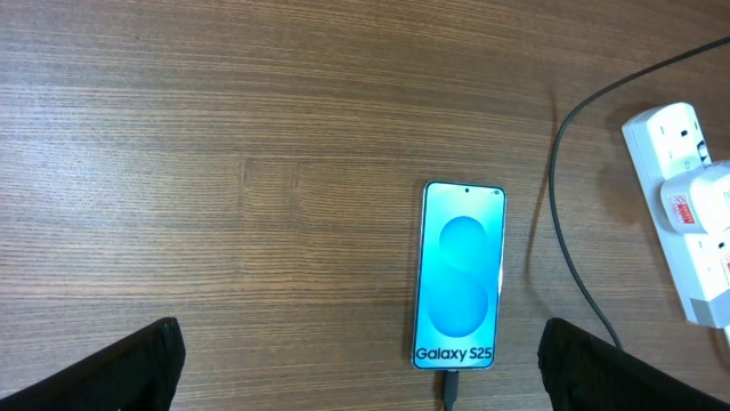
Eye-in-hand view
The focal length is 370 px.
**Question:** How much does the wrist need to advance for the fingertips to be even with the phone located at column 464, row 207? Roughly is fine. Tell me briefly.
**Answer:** About 19cm, forward only.

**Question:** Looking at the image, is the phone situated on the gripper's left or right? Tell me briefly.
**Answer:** Right, that's it.

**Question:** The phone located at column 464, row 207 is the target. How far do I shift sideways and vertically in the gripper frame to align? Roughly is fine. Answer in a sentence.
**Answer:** Move the gripper 8cm to the right and 6cm down.

